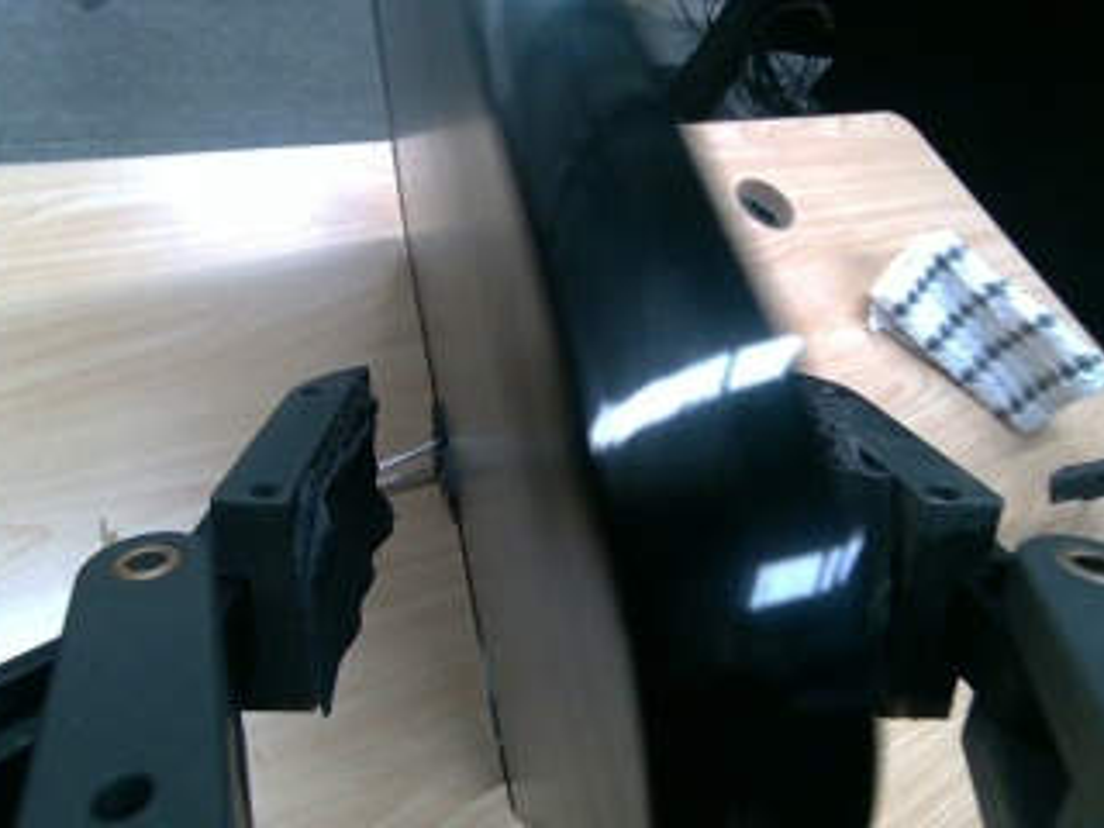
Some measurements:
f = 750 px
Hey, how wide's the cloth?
7 cm.
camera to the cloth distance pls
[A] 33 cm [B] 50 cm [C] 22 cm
[B] 50 cm
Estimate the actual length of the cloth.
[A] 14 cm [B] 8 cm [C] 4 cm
[A] 14 cm
